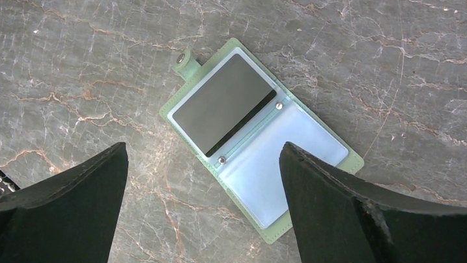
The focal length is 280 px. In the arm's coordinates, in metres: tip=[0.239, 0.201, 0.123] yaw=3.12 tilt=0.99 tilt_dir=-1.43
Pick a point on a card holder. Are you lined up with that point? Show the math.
Card holder: pixel (260, 138)
Spot straight below the gripper: (234, 144)
Error right in the picture ≈ 0.024 m
Error up in the picture ≈ 0.006 m
Picture right, in the arm's axes = (cos(yaw), sin(yaw)) = (cos(3.12), sin(3.12)) = (-1.000, 0.022)
Picture up, in the arm's axes = (-sin(yaw), cos(yaw)) = (-0.022, -1.000)
Move = error right × picture right + error up × picture up = 0.024 × (-1.000, 0.022) + 0.006 × (-0.022, -1.000) = (-0.024, -0.005) m
Target = tip + move = (0.239, 0.201) + (-0.024, -0.005) = (0.215, 0.196) m
Distance to move = √((-0.024)² + (-0.005)²) = 0.025 m
Lined up (within 0.02 m)? 0.025 ≥ 0.02, so no
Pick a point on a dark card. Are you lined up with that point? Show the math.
Dark card: pixel (225, 104)
Spot straight below the gripper: (234, 144)
Error right in the picture ≈ -0.008 m
Error up in the picture ≈ 0.037 m
Picture right, in the arm's axes = (cos(yaw), sin(yaw)) = (cos(3.12), sin(3.12)) = (-1.000, 0.022)
Picture up, in the arm's axes = (-sin(yaw), cos(yaw)) = (-0.022, -1.000)
Move = error right × picture right + error up × picture up = -0.008 × (-1.000, 0.022) + 0.037 × (-0.022, -1.000) = (0.007, -0.037) m
Target = tip + move = (0.239, 0.201) + (0.007, -0.037) = (0.246, 0.164) m
Distance to move = √(0.007² + (-0.037)²) = 0.038 m
Lined up (within 0.02 m)? 0.038 ≥ 0.02, so no
